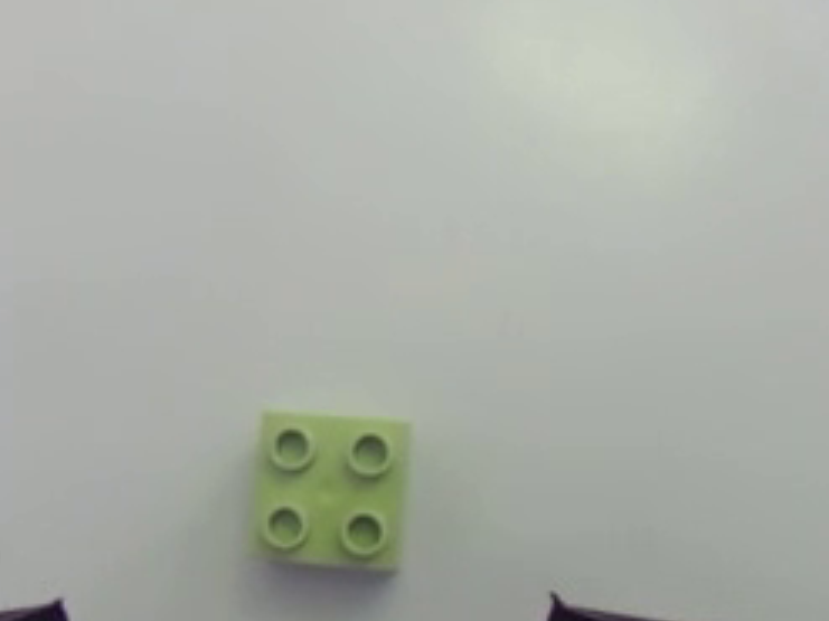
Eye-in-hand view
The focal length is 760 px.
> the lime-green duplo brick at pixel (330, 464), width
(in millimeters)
Approx. 31 mm
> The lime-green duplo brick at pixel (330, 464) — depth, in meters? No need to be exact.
Approx. 0.16 m
